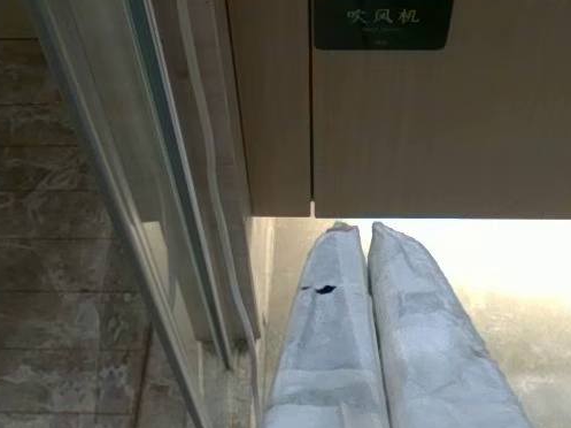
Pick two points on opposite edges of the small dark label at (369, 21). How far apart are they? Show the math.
Physical span ≈ 9.3 cm
Endpoints: (313, 21), (448, 21)
Span in pixels = 448 − 313 = 135 px
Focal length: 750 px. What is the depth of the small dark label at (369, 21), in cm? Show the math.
Distance = focal length × physical span / span in pixels = 750 × 9.3 / 135 = 51.7 cm
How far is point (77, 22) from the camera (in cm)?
26.1
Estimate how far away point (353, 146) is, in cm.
61.9
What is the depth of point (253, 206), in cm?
68.7
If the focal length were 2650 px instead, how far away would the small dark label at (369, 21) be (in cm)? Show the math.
Distance = focal length × physical span / span in pixels = 2650 × 9.3 / 135 = 182.6 cm
